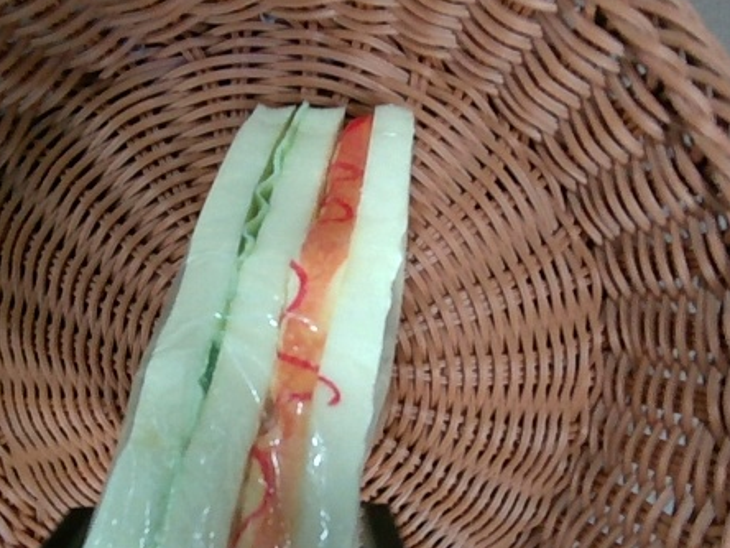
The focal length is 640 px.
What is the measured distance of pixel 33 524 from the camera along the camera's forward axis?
22.4cm

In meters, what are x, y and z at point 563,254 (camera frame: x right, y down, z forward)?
(0.062, -0.006, 0.207)

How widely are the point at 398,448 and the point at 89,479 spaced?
11.3 cm

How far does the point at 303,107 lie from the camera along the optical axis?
0.601 ft

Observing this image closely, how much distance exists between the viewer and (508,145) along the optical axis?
0.202 metres

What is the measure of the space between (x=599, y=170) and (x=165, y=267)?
0.137 m

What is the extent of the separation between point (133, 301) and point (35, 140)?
0.197ft

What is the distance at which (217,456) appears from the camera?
121mm

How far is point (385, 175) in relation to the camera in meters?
0.166

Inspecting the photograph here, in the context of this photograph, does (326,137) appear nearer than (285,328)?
No

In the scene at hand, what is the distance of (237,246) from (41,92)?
0.308 feet

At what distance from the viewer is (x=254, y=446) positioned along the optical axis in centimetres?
12.4

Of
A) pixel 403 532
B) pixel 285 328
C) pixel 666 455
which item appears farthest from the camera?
pixel 403 532

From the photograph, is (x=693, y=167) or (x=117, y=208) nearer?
(x=693, y=167)

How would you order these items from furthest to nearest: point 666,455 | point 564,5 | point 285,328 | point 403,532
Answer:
1. point 403,532
2. point 666,455
3. point 564,5
4. point 285,328

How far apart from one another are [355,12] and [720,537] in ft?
0.585

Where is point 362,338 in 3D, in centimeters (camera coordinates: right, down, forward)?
(-0.1, 1.4, 14.0)

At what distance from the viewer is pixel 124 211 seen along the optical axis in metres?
0.204

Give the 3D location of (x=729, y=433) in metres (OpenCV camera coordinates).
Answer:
(0.098, 0.043, 0.177)

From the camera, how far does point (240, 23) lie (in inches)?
7.61

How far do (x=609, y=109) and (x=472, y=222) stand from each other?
5.0 cm

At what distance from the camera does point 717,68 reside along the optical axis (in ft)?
0.512

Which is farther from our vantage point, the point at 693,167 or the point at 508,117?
the point at 508,117
